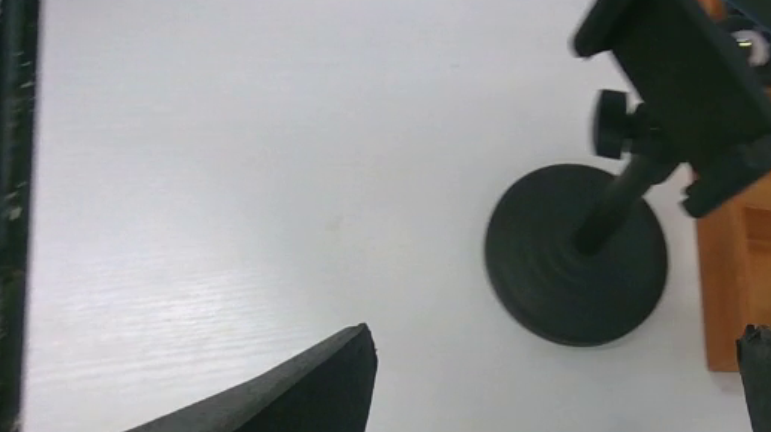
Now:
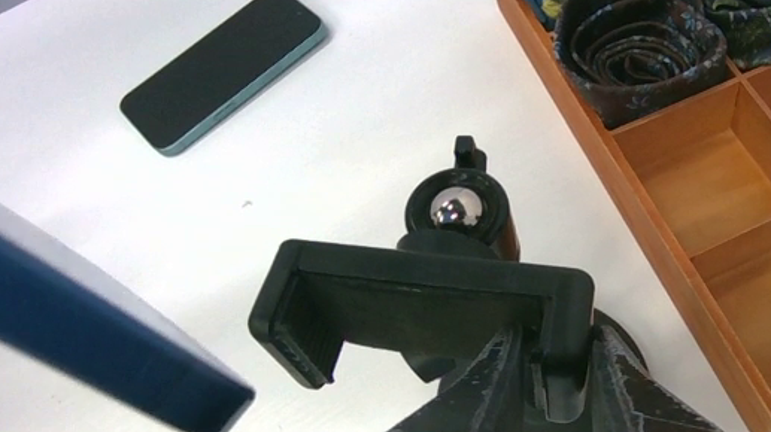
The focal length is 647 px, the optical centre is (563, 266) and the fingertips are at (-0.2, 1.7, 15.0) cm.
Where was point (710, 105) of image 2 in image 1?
out of view
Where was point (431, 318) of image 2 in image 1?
[690, 82]
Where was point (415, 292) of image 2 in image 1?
[716, 51]
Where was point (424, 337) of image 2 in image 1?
[670, 89]
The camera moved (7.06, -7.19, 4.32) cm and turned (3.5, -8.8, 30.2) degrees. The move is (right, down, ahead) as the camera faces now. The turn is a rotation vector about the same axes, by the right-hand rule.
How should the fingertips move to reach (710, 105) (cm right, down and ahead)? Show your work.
Same point in image 1: out of view, so can't triangulate
Depth ≈ 36.9 cm
Right of the camera = (x - centre x) * depth / focal length = (710 - 563) * 36.9 / 647 = 8.4 cm
Down from the camera = (y - centre y) * depth / focal length = (105 - 266) * 36.9 / 647 = -9.2 cm
Offset = (right, down, depth) - fingertips = (8.4, -9.2, 36.9) - (-0.2, 1.7, 15.0) = (8.6, -10.9, 21.9) cm
Between the fingers? no
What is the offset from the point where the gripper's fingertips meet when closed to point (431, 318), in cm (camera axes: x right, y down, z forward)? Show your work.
Same point in image 1: (690, 82)
Lens distortion: small
With the camera's turn undone = (690, 82) rotated by (-3.5, 8.8, -30.2) degrees = (686, 53)
Parallax in y = 53 - 318 = -265 px
Pixels from centre = 53 - 266 = -213 px
Depth = (focal length * move down - pixels from centre * move ahead) / parallax = (647 * (-7.19) - (-213) * 4.32) / (-265) = (-4651.93 - (-920.16)) / (-265) = -3731.77 / (-265) = 14.1 cm
Right of the camera = (x - centre x) * depth / focal length = (431 - 563) * 14.1 / 647 = -2.9 cm
Down from the camera = (y - centre y) * depth / focal length = (318 - 266) * 14.1 / 647 = 1.1 cm
Offset = (right, down, depth) - fingertips = (-2.9, 1.1, 14.1) - (-0.2, 1.7, 15.0) = (-2.7, -0.6, -0.9) cm
Between the fingers? maybe
